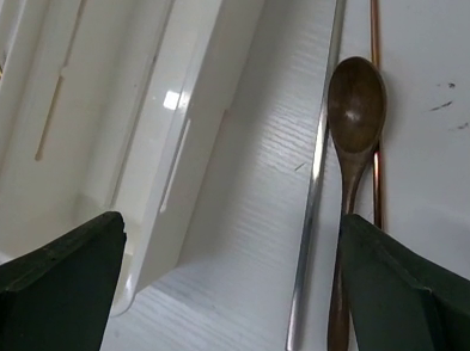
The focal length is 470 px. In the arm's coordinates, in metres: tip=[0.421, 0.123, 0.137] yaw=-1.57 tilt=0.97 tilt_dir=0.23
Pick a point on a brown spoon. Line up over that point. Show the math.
Brown spoon: pixel (355, 88)
Going straight down, the gripper lands at: (307, 210)
Offset right in the picture ~ 0.029 m
Offset up in the picture ~ 0.062 m
Picture right, in the arm's axes = (cos(yaw), sin(yaw)) = (cos(-1.57), sin(-1.57)) = (0.001, -1.000)
Picture up, in the arm's axes = (-sin(yaw), cos(yaw)) = (1.000, 0.001)
Move = offset right * picture right + offset up * picture up = 0.029 * (0.001, -1.000) + 0.062 * (1.000, 0.001) = (0.062, -0.029) m
Goal = tip + move = (0.421, 0.123) + (0.062, -0.029) = (0.483, 0.094) m
Distance to move = sqrt(0.062**2 + (-0.029)**2) = 0.068 m
Lined up before the move (within 0.02 m)? 0.068 >= 0.02, so no
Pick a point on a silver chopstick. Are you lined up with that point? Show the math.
Silver chopstick: pixel (316, 176)
Going straight down, the gripper lands at: (307, 210)
Offset right in the picture ~ 0.005 m
Offset up in the picture ~ 0.019 m
Picture right, in the arm's axes = (cos(yaw), sin(yaw)) = (cos(-1.57), sin(-1.57)) = (0.001, -1.000)
Picture up, in the arm's axes = (-sin(yaw), cos(yaw)) = (1.000, 0.001)
Move = offset right * picture right + offset up * picture up = 0.005 * (0.001, -1.000) + 0.019 * (1.000, 0.001) = (0.019, -0.005) m
Goal = tip + move = (0.421, 0.123) + (0.019, -0.005) = (0.440, 0.118) m
Distance to move = sqrt(0.019**2 + (-0.005)**2) = 0.01965 m
Lined up (within 0.02 m)? 0.01965 < 0.02, so yes
